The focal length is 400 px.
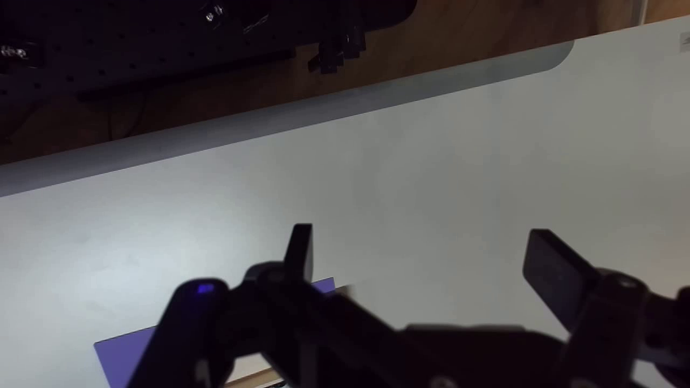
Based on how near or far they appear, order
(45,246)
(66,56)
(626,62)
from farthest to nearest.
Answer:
(626,62) > (45,246) > (66,56)

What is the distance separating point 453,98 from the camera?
1.887ft

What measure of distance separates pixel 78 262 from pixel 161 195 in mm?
129

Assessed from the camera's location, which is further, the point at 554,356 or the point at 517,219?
the point at 517,219

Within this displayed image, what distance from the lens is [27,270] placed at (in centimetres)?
47.8

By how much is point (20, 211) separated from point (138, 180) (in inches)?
5.18

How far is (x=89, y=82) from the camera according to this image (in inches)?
17.73

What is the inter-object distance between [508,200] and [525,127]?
11.7 cm

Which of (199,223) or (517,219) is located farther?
(517,219)

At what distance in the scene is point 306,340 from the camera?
95 mm

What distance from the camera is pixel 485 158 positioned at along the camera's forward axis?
2.006 ft

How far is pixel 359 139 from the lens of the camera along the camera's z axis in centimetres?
55.2

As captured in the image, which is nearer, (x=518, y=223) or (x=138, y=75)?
(x=138, y=75)

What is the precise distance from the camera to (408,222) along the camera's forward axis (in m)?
0.60

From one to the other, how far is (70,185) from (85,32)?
0.18m

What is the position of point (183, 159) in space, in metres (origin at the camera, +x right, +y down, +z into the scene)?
(-0.206, -0.045, 0.496)

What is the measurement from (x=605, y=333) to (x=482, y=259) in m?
0.59

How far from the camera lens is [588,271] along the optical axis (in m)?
0.13

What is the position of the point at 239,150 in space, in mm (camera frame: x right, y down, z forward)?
(-139, -59, 512)

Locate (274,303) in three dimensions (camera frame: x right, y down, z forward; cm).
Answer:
(-1.9, 2.9, 10.5)

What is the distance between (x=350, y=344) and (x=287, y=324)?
2.5 centimetres

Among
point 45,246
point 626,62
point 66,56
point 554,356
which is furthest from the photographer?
point 626,62

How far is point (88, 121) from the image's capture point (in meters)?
1.09
